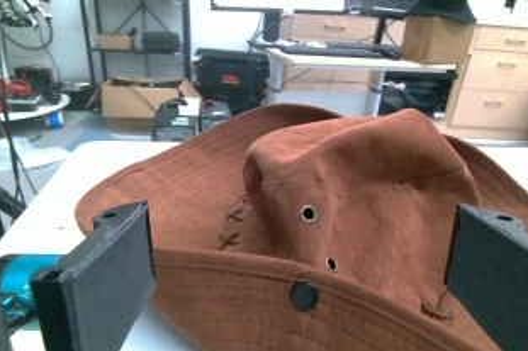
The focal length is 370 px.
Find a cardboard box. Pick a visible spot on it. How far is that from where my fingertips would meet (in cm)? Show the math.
Where the fingertips would meet: at (294, 227), depth ≈ 11.4 cm
Cardboard box: at (437, 36), depth ≈ 153.1 cm
Forward = object depth - fingertip depth = 153.1 - 11.4 = 141.7 cm
Right of the fingertips ≈ 71.7 cm
Down from the fingertips ≈ -70.7 cm
Total distance = sqrt(forward^2 + right^2 + down^2) = sqrt(141.7^2 + 71.7^2 + (-70.7)^2) = 173.8 cm
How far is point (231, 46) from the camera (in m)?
3.136
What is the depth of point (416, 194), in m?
0.224
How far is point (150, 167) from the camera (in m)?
0.323
